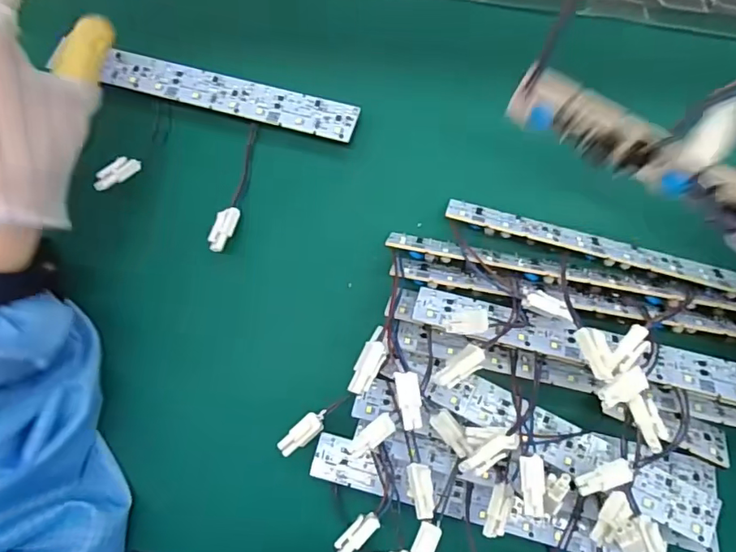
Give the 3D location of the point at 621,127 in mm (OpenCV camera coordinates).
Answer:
(108, -63, 219)

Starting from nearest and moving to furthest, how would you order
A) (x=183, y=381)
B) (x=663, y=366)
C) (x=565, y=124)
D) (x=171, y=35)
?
(x=565, y=124), (x=663, y=366), (x=183, y=381), (x=171, y=35)

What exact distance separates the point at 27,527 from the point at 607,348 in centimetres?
31.1

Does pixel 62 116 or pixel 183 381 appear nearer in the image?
pixel 62 116

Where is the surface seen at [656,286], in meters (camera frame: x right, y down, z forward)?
(0.154, 0.005, 0.275)

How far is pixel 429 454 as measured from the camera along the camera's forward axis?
284mm

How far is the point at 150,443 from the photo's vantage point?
324mm

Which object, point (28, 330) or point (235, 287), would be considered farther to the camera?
point (235, 287)

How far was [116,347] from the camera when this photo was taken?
1.043 feet

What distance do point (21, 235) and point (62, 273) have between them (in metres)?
0.040

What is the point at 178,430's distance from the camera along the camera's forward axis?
1.059 ft

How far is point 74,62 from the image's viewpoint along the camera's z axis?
25.5 cm

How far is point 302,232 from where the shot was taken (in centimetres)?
32.9

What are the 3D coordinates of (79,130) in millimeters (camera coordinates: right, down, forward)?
(-141, -71, 259)

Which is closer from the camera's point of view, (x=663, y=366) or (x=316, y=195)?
(x=663, y=366)

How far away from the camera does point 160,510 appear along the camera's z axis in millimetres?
318

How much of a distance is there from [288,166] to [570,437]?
0.731 feet

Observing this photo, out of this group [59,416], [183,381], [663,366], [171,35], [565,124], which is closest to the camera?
[565,124]

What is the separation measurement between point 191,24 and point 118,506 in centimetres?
34.0

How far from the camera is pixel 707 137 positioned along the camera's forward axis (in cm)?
20.9

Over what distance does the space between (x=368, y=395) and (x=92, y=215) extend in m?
0.178

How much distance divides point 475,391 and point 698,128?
16.2cm

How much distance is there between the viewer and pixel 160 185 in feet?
0.992
